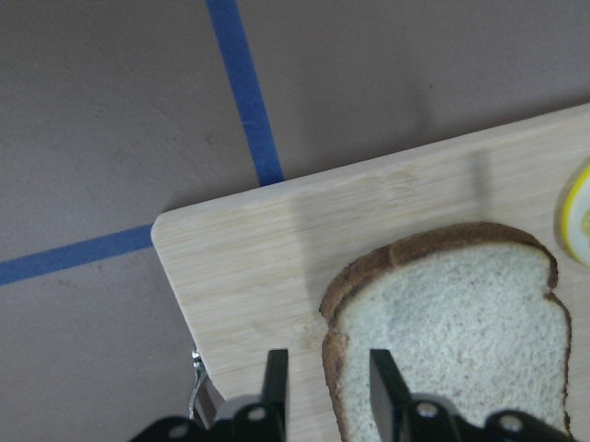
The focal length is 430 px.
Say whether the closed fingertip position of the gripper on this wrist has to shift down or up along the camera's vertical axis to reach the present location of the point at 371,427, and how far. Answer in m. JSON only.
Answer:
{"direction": "down", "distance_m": 0.035}

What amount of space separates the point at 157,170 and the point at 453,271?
11.9 centimetres

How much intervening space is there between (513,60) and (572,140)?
0.04 metres

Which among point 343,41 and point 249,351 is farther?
point 249,351

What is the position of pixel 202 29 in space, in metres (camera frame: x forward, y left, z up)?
(0.148, 0.033, 0.066)

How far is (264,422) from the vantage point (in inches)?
4.30

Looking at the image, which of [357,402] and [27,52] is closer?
[27,52]

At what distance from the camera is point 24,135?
0.514ft

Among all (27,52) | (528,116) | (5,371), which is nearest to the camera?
(27,52)

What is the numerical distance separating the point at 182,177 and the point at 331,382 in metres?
0.10

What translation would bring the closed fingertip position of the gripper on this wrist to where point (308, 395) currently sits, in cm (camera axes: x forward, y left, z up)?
(3.7, 0.7, -2.3)

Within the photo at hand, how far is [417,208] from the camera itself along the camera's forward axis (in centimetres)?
16.4

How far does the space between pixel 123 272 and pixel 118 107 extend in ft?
0.23

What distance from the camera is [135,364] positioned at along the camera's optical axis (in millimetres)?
201

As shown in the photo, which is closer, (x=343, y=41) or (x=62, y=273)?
(x=343, y=41)

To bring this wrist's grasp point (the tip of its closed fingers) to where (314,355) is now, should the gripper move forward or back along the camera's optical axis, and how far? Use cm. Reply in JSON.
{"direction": "forward", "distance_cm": 2.8}

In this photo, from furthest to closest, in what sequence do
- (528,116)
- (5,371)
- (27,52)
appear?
1. (5,371)
2. (528,116)
3. (27,52)

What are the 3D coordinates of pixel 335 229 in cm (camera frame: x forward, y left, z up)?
(16.5, -1.5, -0.3)

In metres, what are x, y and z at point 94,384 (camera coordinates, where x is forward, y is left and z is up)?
(0.204, 0.097, -0.078)

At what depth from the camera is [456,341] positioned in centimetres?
17.5

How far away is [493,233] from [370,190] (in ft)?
0.16

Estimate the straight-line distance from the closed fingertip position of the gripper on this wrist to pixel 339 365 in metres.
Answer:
0.02

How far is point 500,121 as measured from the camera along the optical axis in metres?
0.17

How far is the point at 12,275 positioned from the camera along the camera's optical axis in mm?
178

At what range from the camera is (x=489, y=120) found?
0.554 ft

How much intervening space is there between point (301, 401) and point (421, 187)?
11.3 centimetres

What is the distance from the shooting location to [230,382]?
19.0cm
